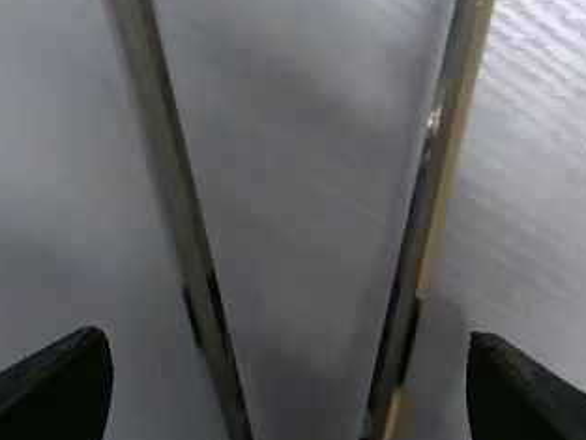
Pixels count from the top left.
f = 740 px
Query: Hey, which is nearer the camera, point (21, 399) or point (55, 289)?
Result: point (21, 399)
Query: closer to camera: point (58, 242) or point (510, 375)?
Result: point (510, 375)
Query: What is the distance between point (270, 315) and point (510, 375), measured point to point? Answer in mm.
Result: 66 mm
Query: How far is point (55, 289) located from point (58, 242)? Answer in mm.
Result: 11 mm
Query: Point (270, 315) is how far from the camera? Answer in mm.
Result: 166 mm
Query: In the actual world, point (433, 184) is how far from point (384, 403)? Answer in mm.
Result: 53 mm
Query: Compute the depth of point (433, 184) in camera coordinates. Answer in mm.
Result: 157 mm
Query: the depth at point (384, 403)? Answer in mm.
Result: 169 mm
